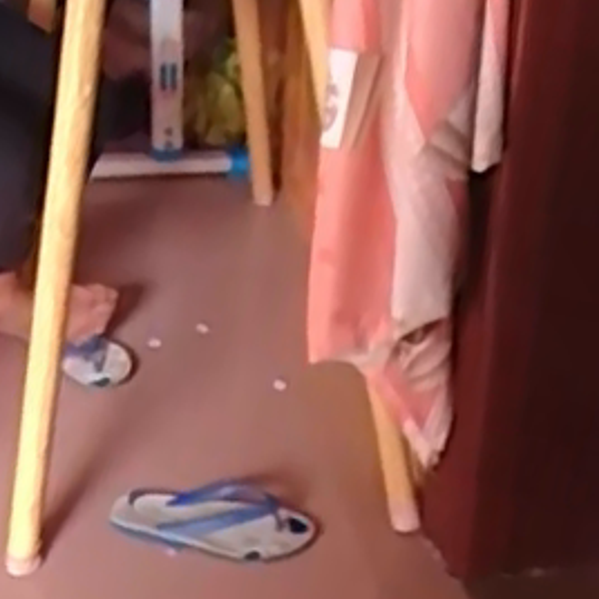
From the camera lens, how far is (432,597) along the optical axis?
1.524 m

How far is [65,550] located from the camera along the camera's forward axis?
5.920 ft

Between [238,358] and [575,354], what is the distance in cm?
53.4

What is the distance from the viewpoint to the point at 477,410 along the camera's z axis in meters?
1.644

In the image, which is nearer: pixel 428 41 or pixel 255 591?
pixel 428 41

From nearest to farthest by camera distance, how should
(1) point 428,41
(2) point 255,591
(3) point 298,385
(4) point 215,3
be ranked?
(1) point 428,41 → (2) point 255,591 → (3) point 298,385 → (4) point 215,3

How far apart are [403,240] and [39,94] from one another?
0.502 metres

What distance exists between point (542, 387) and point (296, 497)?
33.7 cm

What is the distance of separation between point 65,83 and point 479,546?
0.775 m

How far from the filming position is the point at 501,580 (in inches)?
60.90

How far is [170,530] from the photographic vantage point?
1610 millimetres

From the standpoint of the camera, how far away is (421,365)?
4.703ft

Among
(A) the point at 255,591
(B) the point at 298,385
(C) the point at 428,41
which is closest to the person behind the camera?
(C) the point at 428,41

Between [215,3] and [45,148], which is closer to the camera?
[45,148]

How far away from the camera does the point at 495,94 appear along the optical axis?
127.3 centimetres

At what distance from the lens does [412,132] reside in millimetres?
1227

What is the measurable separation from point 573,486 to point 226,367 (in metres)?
0.567

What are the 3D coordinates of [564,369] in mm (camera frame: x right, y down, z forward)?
(328, 87, 1631)

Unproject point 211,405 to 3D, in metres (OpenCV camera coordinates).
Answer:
(-0.129, 0.154, 1.915)

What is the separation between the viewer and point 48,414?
148.4 cm

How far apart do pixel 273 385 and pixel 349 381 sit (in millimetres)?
116

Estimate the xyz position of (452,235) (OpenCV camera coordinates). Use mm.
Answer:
(149, -62, 1278)

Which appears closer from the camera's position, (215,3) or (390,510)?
(390,510)
